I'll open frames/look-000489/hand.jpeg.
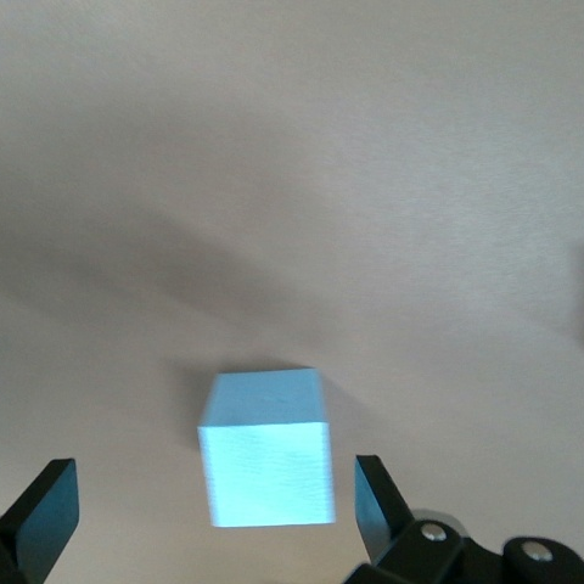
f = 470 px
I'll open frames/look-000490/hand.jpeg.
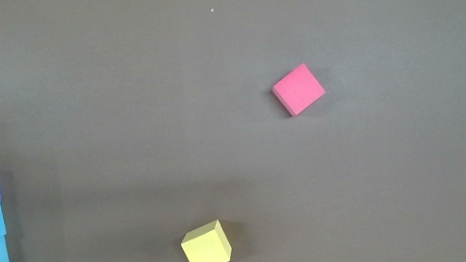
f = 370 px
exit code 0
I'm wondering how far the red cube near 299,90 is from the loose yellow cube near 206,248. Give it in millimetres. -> 297 millimeters.
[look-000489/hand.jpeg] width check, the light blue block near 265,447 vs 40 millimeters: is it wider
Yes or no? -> Yes.
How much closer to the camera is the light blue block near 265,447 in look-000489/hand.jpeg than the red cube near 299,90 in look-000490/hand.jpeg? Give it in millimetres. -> 339 millimeters.
